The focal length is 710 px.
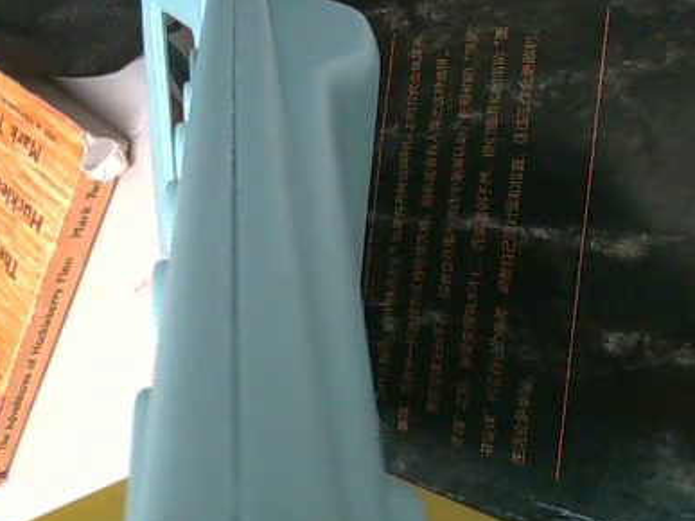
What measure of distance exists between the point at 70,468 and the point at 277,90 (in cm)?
25.1

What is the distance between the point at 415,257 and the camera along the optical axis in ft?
0.597

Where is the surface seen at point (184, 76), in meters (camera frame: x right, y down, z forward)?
(-0.032, -0.036, 0.134)

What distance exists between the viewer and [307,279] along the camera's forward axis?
0.066m

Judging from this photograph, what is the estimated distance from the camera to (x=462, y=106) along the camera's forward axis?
177mm

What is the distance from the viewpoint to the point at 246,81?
8.0 cm

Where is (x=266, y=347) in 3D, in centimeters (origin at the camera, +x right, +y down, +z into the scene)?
(-0.7, 0.7, 5.8)

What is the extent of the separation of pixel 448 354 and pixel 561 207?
0.044 m

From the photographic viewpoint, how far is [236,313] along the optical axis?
0.059 metres

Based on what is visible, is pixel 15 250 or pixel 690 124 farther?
pixel 15 250

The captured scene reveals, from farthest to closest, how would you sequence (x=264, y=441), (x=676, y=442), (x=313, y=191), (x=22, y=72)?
(x=22, y=72) → (x=676, y=442) → (x=313, y=191) → (x=264, y=441)

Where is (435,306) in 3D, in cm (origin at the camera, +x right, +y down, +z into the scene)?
(2.1, 1.1, 17.9)

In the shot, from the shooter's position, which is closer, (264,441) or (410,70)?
(264,441)

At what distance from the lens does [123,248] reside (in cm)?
26.7

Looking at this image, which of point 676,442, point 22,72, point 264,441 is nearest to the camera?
point 264,441

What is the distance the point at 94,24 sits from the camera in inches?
8.90

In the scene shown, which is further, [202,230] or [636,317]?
[636,317]

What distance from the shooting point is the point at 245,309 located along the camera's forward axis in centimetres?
6.0

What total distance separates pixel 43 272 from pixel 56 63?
8.1cm

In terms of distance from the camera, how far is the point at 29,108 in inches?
10.54

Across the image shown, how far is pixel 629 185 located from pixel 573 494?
0.068 metres

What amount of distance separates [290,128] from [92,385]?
229 mm

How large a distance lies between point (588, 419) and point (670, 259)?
0.038 meters
